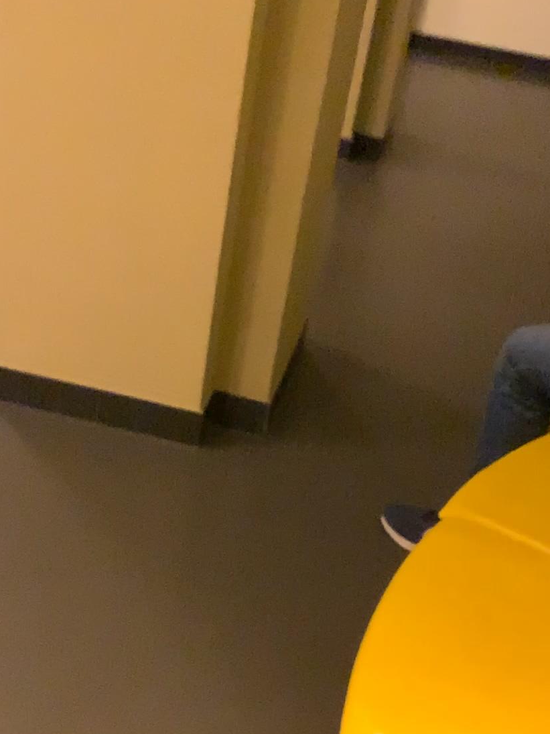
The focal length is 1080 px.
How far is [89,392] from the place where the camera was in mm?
2574

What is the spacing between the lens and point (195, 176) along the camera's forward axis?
2279 mm

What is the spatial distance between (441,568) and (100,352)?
127 centimetres

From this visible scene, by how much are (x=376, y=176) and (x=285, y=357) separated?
7.04 feet

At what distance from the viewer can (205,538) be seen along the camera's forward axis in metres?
2.26

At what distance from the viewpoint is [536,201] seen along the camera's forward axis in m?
4.63

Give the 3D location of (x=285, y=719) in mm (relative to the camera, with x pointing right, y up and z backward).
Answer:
(19, -611, -1844)

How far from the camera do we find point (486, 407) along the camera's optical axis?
2.10m

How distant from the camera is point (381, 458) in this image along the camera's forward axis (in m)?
2.66

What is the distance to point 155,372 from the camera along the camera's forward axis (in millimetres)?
2515

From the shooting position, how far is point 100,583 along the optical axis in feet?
6.82

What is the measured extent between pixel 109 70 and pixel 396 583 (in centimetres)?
128

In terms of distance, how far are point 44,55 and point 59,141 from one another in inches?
6.8

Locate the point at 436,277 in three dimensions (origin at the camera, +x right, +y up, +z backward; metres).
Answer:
(0.56, 0.31, -3.77)

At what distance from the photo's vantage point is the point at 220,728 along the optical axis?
1799mm

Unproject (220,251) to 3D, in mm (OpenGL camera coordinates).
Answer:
(-120, 252, -2376)
